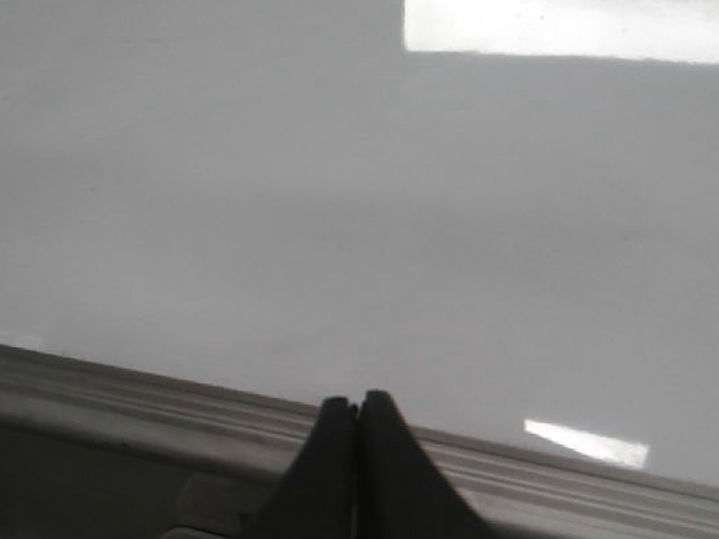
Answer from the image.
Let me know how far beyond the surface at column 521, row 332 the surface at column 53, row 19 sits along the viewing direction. ~42 mm
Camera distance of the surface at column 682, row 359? ~192 mm
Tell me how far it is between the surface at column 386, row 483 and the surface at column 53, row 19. ~227 mm
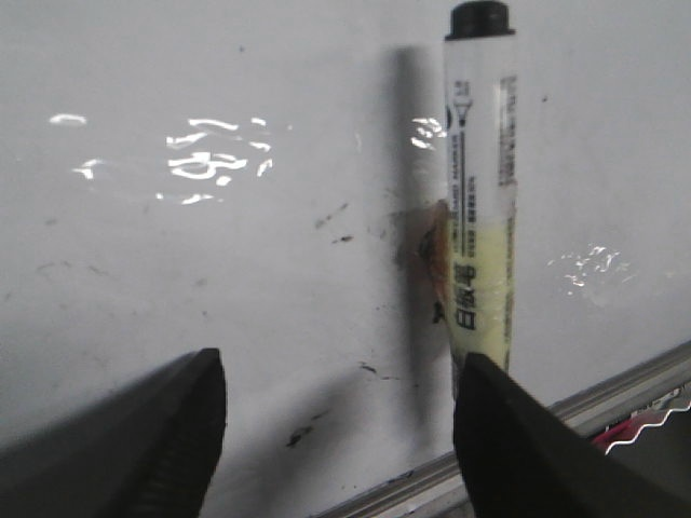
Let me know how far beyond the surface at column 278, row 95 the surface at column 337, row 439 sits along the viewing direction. ~33 mm
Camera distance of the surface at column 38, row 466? ~117 mm
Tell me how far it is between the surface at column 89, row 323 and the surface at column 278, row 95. ~67 mm
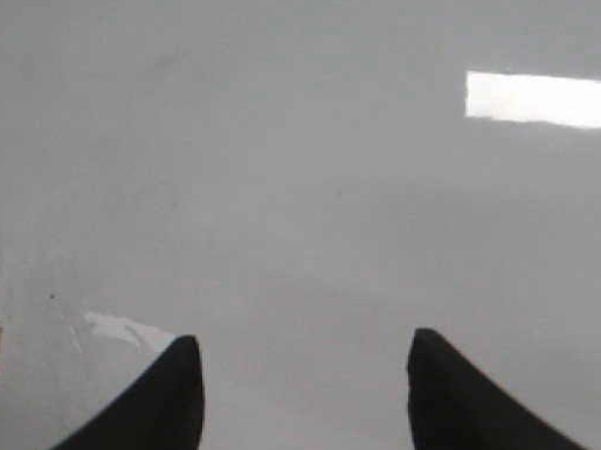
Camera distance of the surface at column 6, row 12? ~401 mm
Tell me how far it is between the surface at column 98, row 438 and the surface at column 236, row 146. ~251 mm
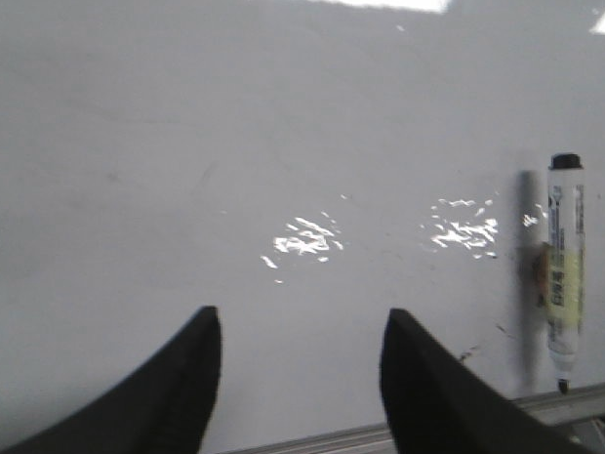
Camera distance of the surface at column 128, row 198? ~211 mm
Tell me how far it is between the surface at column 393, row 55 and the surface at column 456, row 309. ~140 mm
